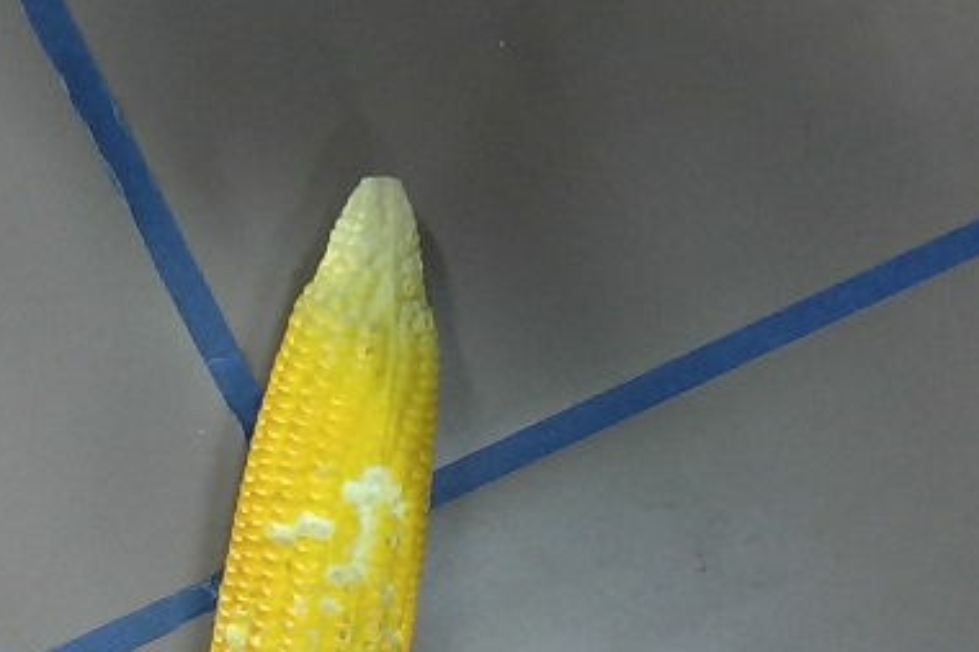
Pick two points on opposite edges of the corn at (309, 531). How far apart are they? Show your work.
True size: about 4.6 cm
Endpoints: (236, 521), (423, 548)
Apparent size = sqrt((423 - 236)^2 + (548 - 521)^2) = 189 px
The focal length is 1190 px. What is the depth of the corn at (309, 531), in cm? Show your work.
Distance = focal length * true size / apparent size = 1190 * 4.6 / 189 = 29.0 cm
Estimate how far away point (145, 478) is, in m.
0.32
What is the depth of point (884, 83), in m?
0.32
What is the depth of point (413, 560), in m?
0.30
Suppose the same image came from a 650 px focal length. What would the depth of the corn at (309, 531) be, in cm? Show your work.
Distance = focal length * true size / apparent size = 650 * 4.6 / 189 = 15.8 cm
